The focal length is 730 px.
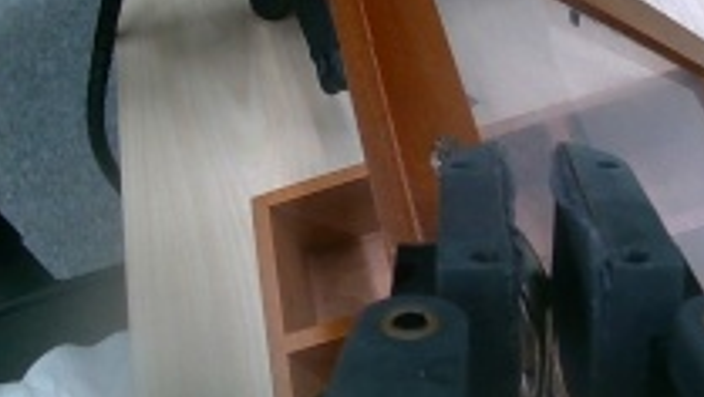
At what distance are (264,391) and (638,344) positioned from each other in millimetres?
269

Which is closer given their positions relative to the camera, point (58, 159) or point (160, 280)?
point (160, 280)

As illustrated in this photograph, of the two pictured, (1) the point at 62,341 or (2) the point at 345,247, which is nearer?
(2) the point at 345,247

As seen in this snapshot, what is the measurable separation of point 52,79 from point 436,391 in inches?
57.54

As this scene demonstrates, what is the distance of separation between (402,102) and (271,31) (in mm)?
286

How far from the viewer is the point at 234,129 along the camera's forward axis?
401 mm

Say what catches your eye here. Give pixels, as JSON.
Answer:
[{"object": "glass pane", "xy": [594, 79]}]

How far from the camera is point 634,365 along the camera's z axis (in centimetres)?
7.8

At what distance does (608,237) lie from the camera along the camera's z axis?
0.080 m

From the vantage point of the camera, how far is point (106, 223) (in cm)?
121.1

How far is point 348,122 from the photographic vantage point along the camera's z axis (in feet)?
1.255

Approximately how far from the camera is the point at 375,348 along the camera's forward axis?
0.229 ft

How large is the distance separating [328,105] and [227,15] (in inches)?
3.92

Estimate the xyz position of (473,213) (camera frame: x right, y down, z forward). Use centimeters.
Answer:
(1.5, 0.2, 8.9)

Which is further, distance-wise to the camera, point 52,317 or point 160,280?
point 52,317

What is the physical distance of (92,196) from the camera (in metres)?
1.243

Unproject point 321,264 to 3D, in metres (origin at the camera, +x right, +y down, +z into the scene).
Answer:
(-0.012, 0.030, 0.344)

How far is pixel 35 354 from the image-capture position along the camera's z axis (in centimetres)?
52.8
